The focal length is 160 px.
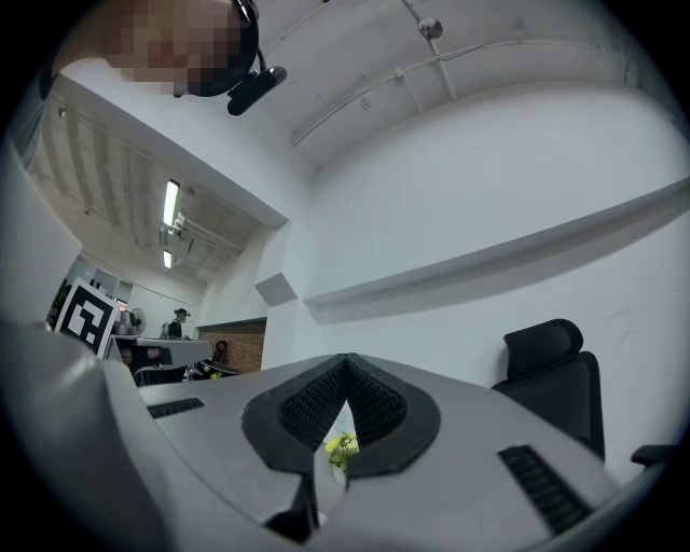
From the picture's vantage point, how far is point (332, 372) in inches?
3.71

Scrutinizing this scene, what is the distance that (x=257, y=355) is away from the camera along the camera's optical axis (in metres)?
1.546

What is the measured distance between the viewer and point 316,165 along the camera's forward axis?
1.781 metres

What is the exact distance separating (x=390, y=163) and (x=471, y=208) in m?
0.755

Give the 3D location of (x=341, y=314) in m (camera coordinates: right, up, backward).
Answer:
(-0.035, -0.250, -1.044)

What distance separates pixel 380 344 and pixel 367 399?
31.78 inches

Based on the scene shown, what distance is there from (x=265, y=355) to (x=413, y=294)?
110.4 cm

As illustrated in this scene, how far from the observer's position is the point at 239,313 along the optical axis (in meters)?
1.839

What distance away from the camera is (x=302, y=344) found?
969mm

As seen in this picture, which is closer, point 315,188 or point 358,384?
point 358,384

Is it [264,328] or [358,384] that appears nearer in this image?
[358,384]

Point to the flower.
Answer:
(342, 445)

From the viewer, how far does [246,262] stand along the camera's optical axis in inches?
94.57

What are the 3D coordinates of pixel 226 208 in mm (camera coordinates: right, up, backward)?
(-2076, 1173, -2336)

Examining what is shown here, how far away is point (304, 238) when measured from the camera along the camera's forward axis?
1.262 metres

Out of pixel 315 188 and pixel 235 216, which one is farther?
pixel 235 216

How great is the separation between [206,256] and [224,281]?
4.243ft

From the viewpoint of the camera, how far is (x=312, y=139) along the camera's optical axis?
1.482m
